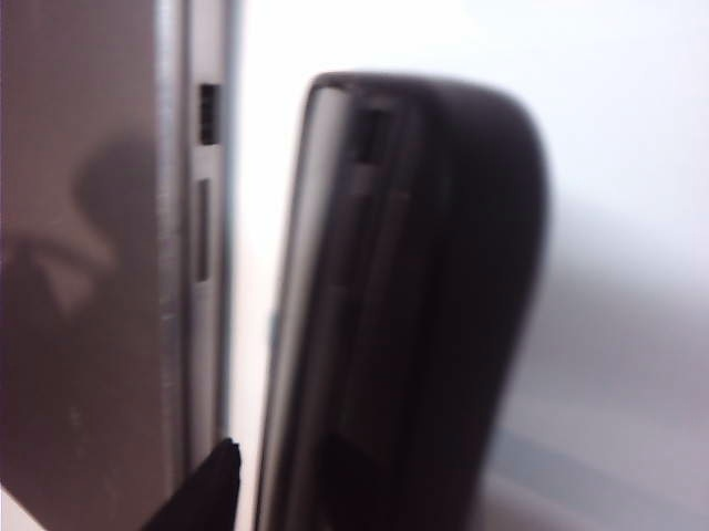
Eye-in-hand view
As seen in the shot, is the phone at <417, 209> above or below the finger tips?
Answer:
above
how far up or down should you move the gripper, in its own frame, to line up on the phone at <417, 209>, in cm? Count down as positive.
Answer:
-4.2
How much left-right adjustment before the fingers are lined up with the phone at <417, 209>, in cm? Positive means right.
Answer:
1.9
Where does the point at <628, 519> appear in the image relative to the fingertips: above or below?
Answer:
below
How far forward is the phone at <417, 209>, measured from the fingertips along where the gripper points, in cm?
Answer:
2.2
